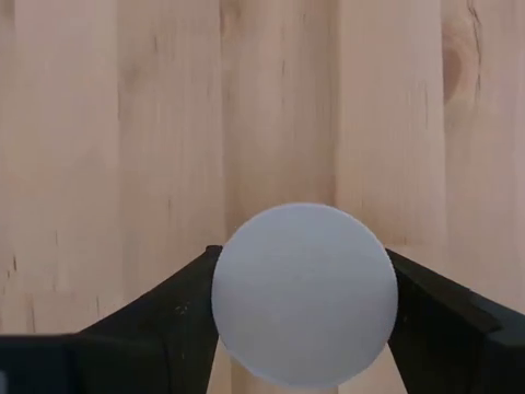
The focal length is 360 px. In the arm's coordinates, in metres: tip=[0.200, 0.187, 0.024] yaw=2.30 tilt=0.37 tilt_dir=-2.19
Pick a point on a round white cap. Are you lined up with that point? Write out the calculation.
Round white cap: pixel (303, 294)
Going straight down, the gripper lands at: (303, 258)
Offset right in the picture ≈ -0.001 m
Offset up in the picture ≈ -0.004 m
Picture right, in the arm's axes = (cos(yaw), sin(yaw)) = (cos(2.30), sin(2.30)) = (-0.666, 0.746)
Picture up, in the arm's axes = (-sin(yaw), cos(yaw)) = (-0.746, -0.666)
Move = offset right × picture right + offset up × picture up = -0.001 × (-0.666, 0.746) + (-0.004) × (-0.746, -0.666) = (0.004, 0.002) m
Goal = tip + move = (0.200, 0.187) + (0.004, 0.002) = (0.204, 0.189) m
Distance to move = √(0.004² + 0.002²) = 0.004 m
Lined up (within 0.02 m)? 0.004 < 0.02, so yes
